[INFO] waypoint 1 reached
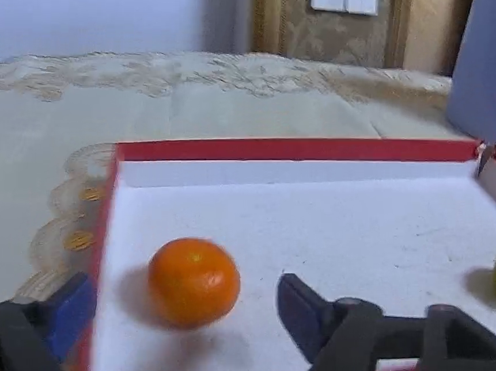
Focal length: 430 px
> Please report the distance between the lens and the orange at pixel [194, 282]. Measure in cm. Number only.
18.1
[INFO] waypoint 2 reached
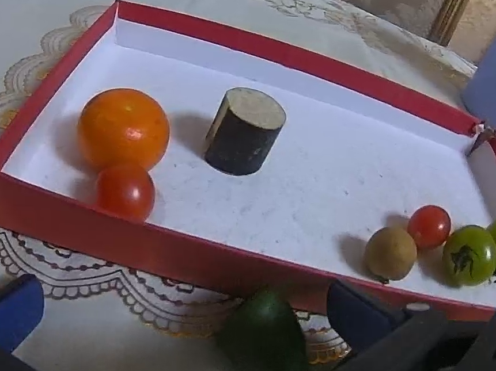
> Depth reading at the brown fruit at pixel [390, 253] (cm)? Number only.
18.0
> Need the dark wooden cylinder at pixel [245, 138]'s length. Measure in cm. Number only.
4.6
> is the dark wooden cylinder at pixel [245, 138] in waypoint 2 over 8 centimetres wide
no
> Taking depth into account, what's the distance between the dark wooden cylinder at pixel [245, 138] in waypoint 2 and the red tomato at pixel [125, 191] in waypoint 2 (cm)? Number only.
6.8
